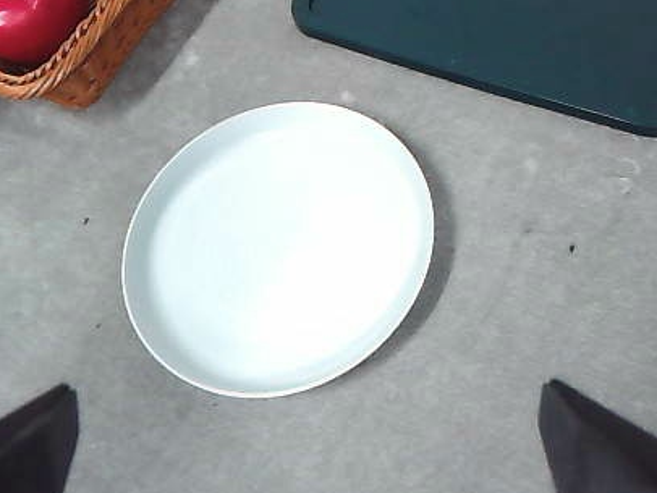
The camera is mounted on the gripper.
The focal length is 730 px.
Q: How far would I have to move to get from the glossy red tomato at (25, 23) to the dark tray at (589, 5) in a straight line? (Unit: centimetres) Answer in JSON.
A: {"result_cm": 36.9}
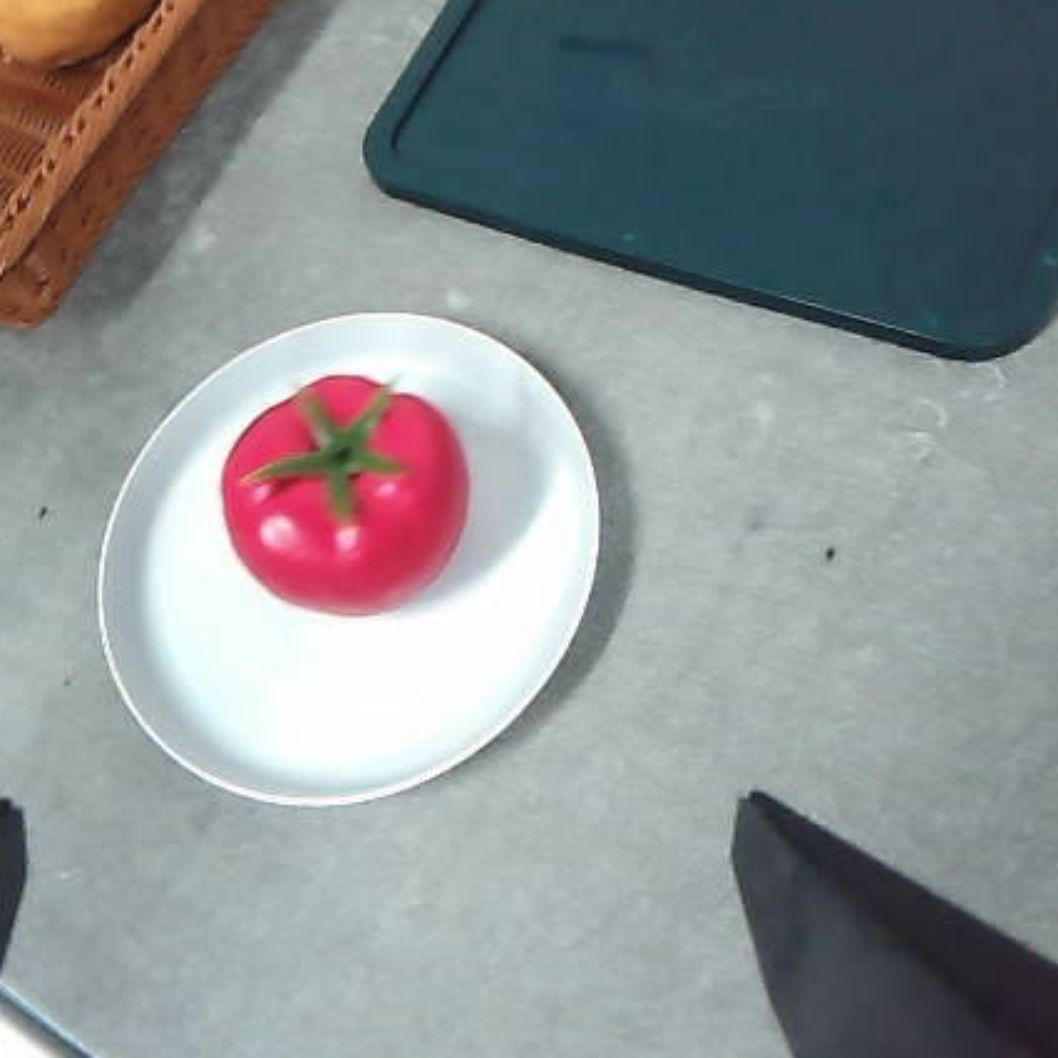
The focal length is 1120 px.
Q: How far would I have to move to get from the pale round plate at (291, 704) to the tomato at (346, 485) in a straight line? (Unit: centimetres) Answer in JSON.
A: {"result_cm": 8.6}
